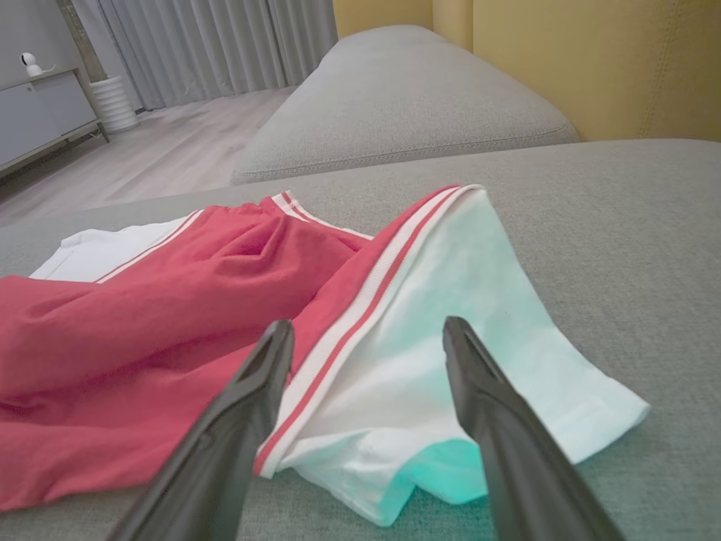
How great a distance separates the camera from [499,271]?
0.531 feet

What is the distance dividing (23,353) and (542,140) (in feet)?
1.96

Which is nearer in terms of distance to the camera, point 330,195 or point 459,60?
point 330,195

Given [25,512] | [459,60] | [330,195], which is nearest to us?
[25,512]

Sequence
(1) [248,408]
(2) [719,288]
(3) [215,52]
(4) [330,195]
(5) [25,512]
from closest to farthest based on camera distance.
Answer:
1. (1) [248,408]
2. (5) [25,512]
3. (2) [719,288]
4. (4) [330,195]
5. (3) [215,52]

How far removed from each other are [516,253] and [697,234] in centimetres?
10.9

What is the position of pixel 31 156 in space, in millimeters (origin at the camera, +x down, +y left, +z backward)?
(-702, 2021, -2288)

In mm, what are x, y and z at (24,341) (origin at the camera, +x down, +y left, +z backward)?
(30, 145, -155)

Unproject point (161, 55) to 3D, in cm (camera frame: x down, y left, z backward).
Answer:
(-189.0, 175.2, -337.0)

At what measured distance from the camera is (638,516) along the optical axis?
0.11 m

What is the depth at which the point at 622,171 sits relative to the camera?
298 mm

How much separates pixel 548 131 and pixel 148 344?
573mm

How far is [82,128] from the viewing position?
8.142ft

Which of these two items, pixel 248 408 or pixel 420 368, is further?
pixel 420 368

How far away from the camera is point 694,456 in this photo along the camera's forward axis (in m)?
0.12

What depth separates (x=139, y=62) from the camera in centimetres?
339.9

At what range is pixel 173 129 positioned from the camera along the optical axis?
2695mm

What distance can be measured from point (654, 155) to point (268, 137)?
543mm

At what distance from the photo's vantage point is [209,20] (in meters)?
3.21

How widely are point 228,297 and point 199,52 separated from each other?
3945mm

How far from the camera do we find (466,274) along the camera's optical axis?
0.16 metres

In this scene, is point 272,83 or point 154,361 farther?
point 272,83

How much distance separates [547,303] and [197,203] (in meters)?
0.33
